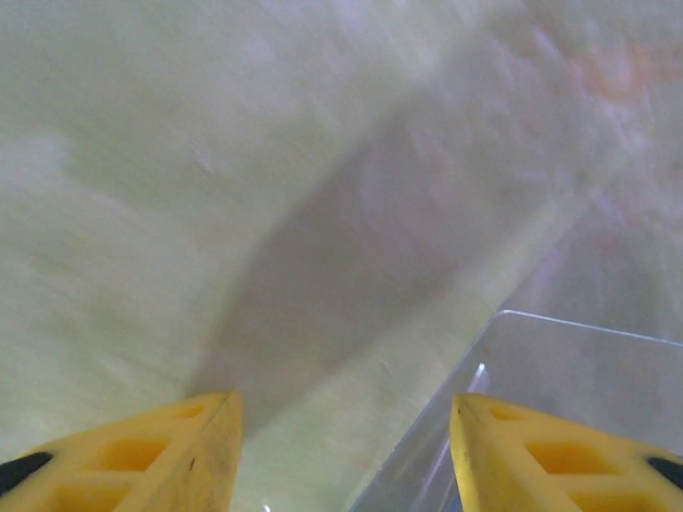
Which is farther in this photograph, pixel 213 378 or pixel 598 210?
pixel 598 210

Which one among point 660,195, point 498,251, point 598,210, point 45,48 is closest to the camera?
point 45,48

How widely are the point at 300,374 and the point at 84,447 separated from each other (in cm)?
4.9

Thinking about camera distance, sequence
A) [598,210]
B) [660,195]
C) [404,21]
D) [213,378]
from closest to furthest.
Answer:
[213,378] < [404,21] < [598,210] < [660,195]

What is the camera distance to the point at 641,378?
20.1cm

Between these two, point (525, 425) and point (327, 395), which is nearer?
point (525, 425)

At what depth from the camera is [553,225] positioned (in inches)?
6.33

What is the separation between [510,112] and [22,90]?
0.13 m

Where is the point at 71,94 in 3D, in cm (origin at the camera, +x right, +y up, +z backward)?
(-4.8, 2.8, -7.4)

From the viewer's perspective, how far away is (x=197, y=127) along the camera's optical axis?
0.09 metres

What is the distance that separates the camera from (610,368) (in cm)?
19.0

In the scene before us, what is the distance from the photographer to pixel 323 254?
10.5cm

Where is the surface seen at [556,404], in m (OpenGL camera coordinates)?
(0.088, -0.061, -0.173)

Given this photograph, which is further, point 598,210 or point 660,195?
point 660,195

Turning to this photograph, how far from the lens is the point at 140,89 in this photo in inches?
3.15

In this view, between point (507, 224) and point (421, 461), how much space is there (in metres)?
0.09

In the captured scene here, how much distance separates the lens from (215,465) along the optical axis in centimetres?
7.7

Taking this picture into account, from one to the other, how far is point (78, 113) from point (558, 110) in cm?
15.5

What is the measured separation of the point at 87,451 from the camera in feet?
0.21

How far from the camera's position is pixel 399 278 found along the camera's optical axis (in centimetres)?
11.9

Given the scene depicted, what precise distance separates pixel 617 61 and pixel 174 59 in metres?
0.18

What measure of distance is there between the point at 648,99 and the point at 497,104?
11.4 centimetres

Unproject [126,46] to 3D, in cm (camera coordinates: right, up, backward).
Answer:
(-4.0, 3.9, -7.8)
